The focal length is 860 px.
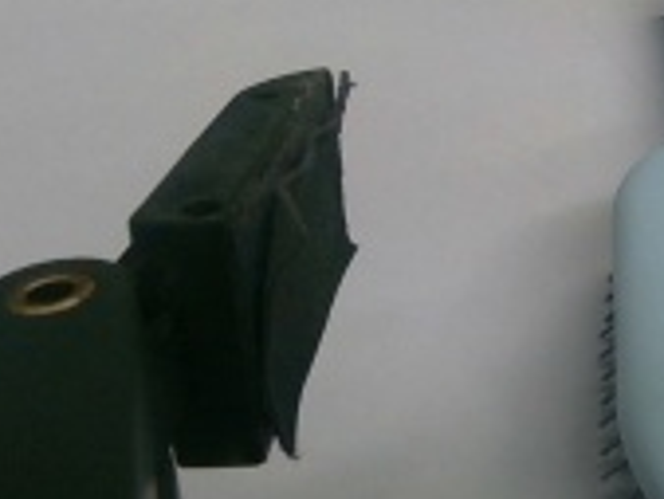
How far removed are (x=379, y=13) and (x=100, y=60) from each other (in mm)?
83

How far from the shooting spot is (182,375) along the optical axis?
87 mm

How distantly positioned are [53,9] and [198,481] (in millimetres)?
159

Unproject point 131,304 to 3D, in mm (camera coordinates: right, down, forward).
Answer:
(-16, 5, 78)

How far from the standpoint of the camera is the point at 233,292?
82 millimetres

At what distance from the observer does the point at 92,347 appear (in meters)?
0.07

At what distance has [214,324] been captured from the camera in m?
0.08

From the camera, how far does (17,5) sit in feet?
0.88

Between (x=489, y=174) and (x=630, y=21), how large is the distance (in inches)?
3.75

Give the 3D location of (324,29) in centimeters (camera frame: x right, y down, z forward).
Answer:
(-0.2, -6.8, 26.5)

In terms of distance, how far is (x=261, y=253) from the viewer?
0.09 meters

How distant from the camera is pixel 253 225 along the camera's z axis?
0.276 feet

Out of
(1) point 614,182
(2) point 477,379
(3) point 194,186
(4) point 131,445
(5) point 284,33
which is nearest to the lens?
(4) point 131,445

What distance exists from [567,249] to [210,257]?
0.15 m

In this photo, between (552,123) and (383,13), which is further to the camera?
(383,13)

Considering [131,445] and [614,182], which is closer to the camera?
[131,445]

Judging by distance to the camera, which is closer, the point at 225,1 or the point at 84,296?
the point at 84,296

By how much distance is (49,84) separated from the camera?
9.70 inches

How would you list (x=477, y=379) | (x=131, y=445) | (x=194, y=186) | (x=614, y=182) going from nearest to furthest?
(x=131, y=445)
(x=194, y=186)
(x=477, y=379)
(x=614, y=182)

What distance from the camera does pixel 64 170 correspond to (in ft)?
0.74

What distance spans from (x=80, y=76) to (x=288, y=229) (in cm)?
17.7

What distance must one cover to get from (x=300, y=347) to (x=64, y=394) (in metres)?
0.03

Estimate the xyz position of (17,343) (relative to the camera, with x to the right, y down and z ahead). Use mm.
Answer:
(-24, 7, 75)
